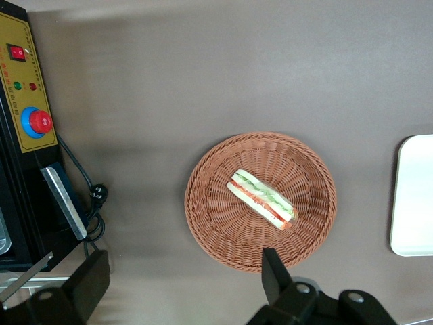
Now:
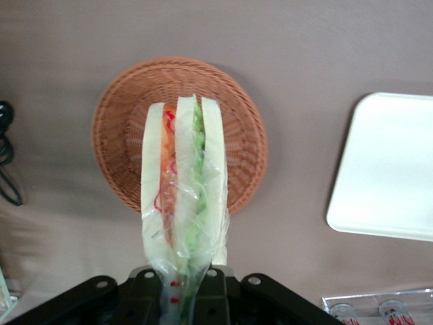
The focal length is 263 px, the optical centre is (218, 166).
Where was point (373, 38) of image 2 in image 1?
[403, 96]
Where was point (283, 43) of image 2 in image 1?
[332, 109]
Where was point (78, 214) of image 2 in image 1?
[161, 275]
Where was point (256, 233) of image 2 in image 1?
[328, 269]
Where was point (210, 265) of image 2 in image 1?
on the gripper
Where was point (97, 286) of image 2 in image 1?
on the gripper
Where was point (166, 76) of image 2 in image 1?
[242, 146]
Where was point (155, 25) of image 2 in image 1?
[229, 109]
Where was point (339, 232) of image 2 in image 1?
[405, 257]
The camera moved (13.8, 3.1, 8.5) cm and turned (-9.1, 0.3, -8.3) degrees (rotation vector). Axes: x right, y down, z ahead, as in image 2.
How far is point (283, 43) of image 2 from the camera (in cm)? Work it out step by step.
Match in image 1: (332, 109)
Lens distortion: small
With the camera's turn undone = (332, 109) rotated by (9.1, -0.3, 8.3) degrees = (346, 82)
Disparity in x = 346 − 283 = 63 px
Pixels from centre = 346 − 218 = 128 px
Depth = (focal length × move right − pixels from centre × move ahead) ÷ disparity = (263 × 13.8 − 128 × 8.5) ÷ 63 = (3629.4 − 1088) ÷ 63 = 2541.4 ÷ 63 = 40.3 cm
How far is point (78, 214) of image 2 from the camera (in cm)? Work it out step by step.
Match in image 1: (161, 275)
Lens distortion: small
With the camera's turn undone = (161, 275) rotated by (9.1, -0.3, 8.3) degrees = (151, 220)
Disparity in x = 151 − 78 = 73 px
Pixels from centre = 151 − 218 = -67 px
Depth = (focal length × move right − pixels from centre × move ahead) ÷ disparity = (263 × 13.8 − (-67) × 8.5) ÷ 73 = (3629.4 − (-569.5)) ÷ 73 = 4198.9 ÷ 73 = 57.5 cm
